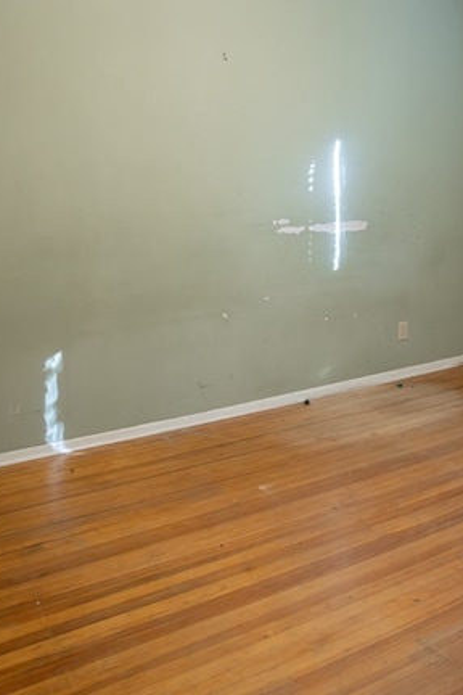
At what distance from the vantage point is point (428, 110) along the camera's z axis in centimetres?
413

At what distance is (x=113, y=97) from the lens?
11.0ft

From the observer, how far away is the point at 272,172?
3.77 meters

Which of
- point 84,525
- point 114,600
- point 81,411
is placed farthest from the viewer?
point 81,411

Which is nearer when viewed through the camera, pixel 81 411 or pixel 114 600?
pixel 114 600

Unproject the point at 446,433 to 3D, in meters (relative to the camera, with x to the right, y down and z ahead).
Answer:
(1.16, 0.45, 3.53)

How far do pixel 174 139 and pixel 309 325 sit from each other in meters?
1.40

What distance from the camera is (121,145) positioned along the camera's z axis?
11.2 feet

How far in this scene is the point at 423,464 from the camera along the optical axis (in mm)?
3205

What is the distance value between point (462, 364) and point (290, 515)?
2.37 metres

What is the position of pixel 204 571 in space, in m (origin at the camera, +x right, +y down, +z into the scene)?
(-0.07, 0.75, 2.53)

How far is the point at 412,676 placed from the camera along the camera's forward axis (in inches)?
76.0

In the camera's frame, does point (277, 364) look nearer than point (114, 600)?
No

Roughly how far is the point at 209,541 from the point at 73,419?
1206mm

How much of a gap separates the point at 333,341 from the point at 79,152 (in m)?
1.90

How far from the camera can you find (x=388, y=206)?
4.15 m

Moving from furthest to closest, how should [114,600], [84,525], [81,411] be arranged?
1. [81,411]
2. [84,525]
3. [114,600]

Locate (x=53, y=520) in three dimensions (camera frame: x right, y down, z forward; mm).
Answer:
(-686, 657, 2981)

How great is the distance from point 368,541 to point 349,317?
184 centimetres

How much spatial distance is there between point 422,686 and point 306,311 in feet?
8.01

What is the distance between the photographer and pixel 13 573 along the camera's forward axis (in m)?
2.63

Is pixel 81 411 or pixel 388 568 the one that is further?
pixel 81 411

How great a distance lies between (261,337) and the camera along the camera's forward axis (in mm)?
3975
